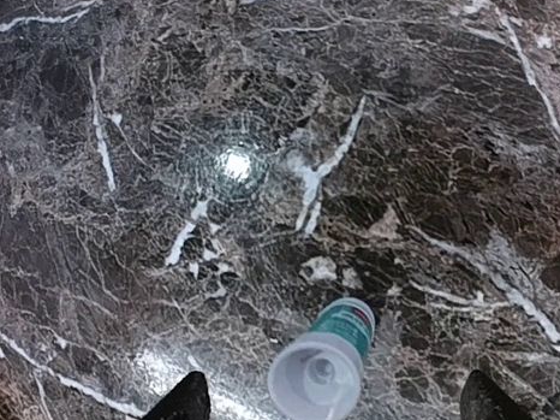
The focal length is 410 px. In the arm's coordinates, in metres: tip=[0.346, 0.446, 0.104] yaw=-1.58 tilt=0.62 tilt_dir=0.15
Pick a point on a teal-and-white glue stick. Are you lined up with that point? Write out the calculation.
Teal-and-white glue stick: pixel (314, 379)
Going straight down, the gripper lands at: (335, 393)
Offset right in the image ~ -0.006 m
Offset up in the image ~ 0.003 m
Image right, in the arm's axes = (cos(yaw), sin(yaw)) = (cos(-1.58), sin(-1.58)) = (-0.009, -1.000)
Image up, in the arm's axes = (-sin(yaw), cos(yaw)) = (1.000, -0.009)
Move = offset right * image right + offset up * image up = -0.006 * (-0.009, -1.000) + 0.003 * (1.000, -0.009) = (0.003, 0.006) m
New position = tip + move = (0.346, 0.446) + (0.003, 0.006) = (0.349, 0.452) m
Length of the move = sqrt(0.003**2 + 0.006**2) = 0.007 m
Lined up (within 0.02 m)? 0.007 < 0.02, so yes
